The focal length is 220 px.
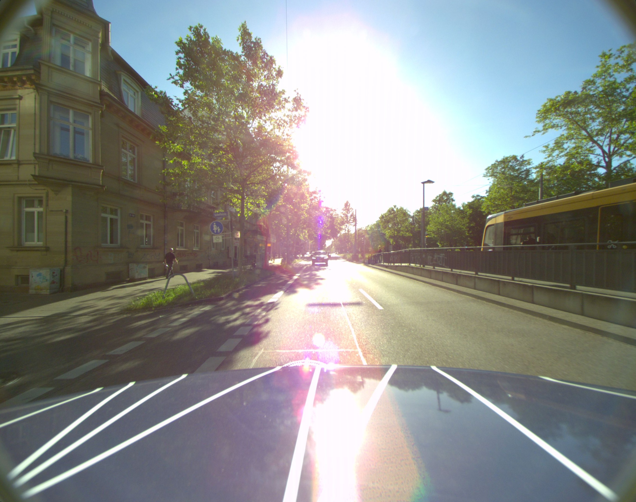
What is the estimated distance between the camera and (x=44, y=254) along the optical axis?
343 inches

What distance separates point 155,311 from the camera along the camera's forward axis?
6514mm

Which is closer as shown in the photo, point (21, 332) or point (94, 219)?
point (21, 332)

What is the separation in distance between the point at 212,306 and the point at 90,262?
6879 mm

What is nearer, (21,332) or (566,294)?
(566,294)

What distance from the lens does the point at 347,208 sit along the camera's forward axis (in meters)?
52.5

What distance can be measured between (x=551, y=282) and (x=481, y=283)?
6.72 feet

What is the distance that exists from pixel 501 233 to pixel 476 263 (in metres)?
5.43

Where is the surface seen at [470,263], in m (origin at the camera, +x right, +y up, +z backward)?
(5.29, -0.35, -7.84)

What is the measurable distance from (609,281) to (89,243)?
628 inches

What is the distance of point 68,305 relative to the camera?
7.55 metres

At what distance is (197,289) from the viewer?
8834 mm

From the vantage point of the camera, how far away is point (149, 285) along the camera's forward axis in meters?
10.9

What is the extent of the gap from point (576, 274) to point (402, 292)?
14.8ft

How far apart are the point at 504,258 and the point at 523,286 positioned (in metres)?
0.91

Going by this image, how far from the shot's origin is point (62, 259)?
345 inches

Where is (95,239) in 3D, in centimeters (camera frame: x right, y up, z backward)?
(-973, 60, -971)

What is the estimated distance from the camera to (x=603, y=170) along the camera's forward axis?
21.8m

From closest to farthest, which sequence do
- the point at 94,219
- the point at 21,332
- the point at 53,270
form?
1. the point at 21,332
2. the point at 53,270
3. the point at 94,219

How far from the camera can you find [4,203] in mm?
8841

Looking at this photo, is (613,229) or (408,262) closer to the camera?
(613,229)

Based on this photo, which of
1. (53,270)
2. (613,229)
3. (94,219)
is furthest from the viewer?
(94,219)

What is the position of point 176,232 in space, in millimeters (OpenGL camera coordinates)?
(-9568, 1421, -14998)
